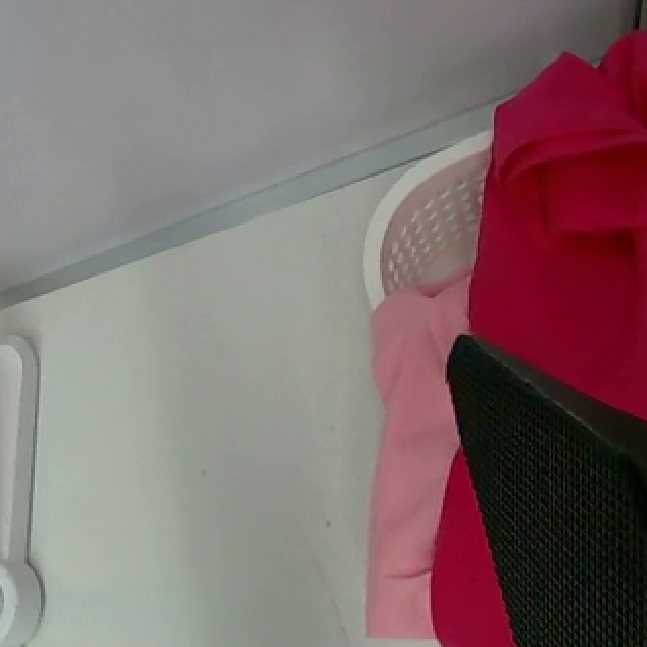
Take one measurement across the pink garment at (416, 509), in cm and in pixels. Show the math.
True size ≈ 16.8 cm
Opposite edges: (415, 638), (420, 289)
Size in pixels = sqrt((420 - 415)^2 + (638 - 289)^2) = 349 px
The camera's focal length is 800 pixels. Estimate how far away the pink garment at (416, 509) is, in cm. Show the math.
Depth = focal length * true size / size in pixels = 800 * 16.8 / 349 = 38.5 cm
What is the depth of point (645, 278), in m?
0.37
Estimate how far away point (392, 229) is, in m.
0.47
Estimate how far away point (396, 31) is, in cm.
49.9
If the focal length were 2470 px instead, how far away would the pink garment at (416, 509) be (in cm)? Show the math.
Depth = focal length * true size / size in pixels = 2470 * 16.8 / 349 = 118.9 cm
